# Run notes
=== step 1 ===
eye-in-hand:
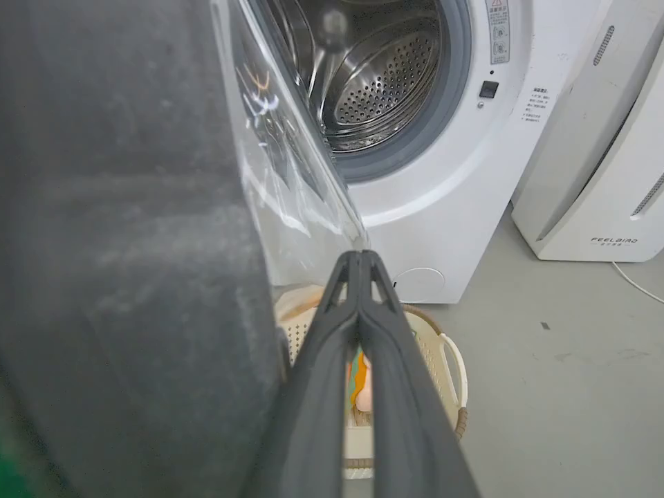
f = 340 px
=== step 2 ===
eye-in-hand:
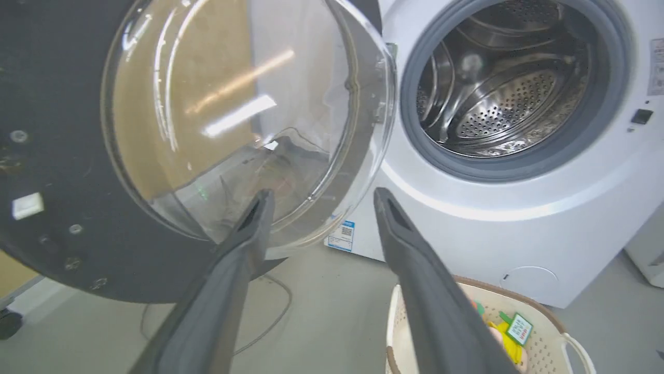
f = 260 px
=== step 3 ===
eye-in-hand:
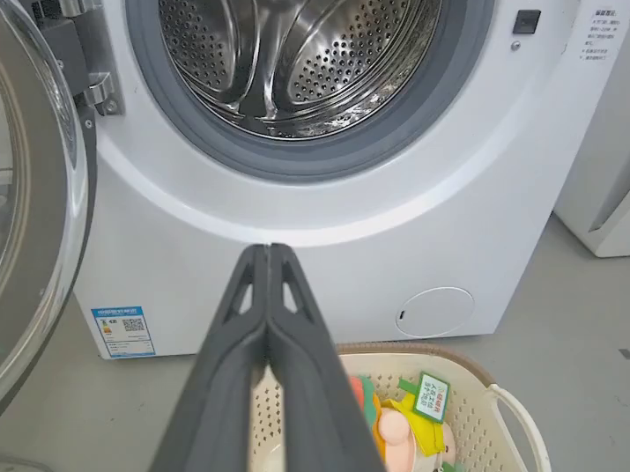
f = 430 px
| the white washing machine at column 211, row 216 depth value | 0.502 meters |
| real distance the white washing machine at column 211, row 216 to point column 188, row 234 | 0.034 meters |
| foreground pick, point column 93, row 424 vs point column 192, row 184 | point column 192, row 184 |
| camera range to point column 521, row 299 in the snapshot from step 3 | 0.796 meters |
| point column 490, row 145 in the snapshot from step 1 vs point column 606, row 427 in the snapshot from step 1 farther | point column 606, row 427 in the snapshot from step 1 |
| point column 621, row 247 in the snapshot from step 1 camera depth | 0.844 meters |
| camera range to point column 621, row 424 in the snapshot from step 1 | 0.570 meters |
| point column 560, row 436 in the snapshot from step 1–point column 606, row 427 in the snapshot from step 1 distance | 0.102 meters |
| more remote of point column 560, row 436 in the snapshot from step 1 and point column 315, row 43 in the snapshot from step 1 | point column 315, row 43 in the snapshot from step 1 |
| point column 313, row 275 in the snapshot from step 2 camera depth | 0.676 meters |
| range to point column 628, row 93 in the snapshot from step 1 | 0.590 meters |
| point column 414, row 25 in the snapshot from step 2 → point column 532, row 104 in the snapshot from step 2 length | 0.519 meters |
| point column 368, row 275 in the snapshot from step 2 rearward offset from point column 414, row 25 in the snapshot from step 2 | 0.268 meters |
